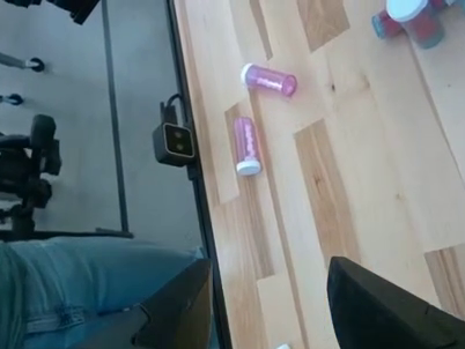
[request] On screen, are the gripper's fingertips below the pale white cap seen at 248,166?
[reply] Yes.
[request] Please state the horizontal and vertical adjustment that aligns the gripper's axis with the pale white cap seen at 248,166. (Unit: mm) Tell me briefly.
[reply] Go 4 mm to the right and 44 mm down.
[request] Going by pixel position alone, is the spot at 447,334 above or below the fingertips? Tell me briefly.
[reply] In the frame, the spot at 447,334 is below the fingertips.
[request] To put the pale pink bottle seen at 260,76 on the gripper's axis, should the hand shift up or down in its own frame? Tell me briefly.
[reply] It's up.
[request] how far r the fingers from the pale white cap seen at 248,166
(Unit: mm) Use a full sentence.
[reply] From the end effector fingertips to the pale white cap seen at 248,166 it is 309 mm.
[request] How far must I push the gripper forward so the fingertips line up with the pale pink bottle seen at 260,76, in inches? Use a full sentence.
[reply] The forward offset of the pale pink bottle seen at 260,76 from the gripper's fingertips along the approach axis is 13.5 in.
